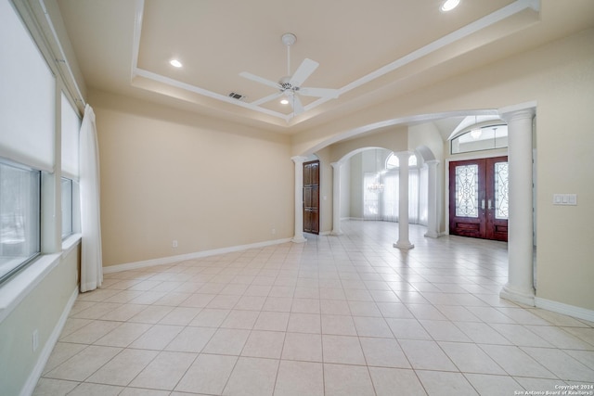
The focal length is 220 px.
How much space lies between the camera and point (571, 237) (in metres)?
2.31

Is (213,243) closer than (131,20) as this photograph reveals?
No

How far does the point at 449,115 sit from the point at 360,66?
1.52 m

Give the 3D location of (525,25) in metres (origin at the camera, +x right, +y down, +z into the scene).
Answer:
(2.29, -1.73, 2.18)

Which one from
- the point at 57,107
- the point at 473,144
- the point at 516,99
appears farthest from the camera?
the point at 473,144

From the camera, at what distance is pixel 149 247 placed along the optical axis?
392 centimetres

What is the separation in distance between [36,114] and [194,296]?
7.65 feet

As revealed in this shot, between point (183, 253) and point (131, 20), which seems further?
point (183, 253)

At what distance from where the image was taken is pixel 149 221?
12.9 feet

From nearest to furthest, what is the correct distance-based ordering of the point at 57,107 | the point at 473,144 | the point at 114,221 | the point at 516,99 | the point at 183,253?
the point at 57,107 → the point at 516,99 → the point at 114,221 → the point at 183,253 → the point at 473,144

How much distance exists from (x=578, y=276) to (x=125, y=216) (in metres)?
6.03

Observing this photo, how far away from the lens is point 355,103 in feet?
12.8

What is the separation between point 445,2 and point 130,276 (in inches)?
211

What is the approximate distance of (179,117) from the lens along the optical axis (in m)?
4.23

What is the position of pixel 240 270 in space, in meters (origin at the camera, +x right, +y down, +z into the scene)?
(-0.98, 1.26, 3.79)

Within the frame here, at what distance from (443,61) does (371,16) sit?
3.64 ft

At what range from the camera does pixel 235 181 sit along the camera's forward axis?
16.5ft

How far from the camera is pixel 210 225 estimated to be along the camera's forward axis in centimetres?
463

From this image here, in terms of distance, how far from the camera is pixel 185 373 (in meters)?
1.59

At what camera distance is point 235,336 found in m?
2.01

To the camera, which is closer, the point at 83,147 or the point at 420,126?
the point at 83,147

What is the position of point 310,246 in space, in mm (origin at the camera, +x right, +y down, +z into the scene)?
(347, 1246, 5621)

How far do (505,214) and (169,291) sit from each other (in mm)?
8097
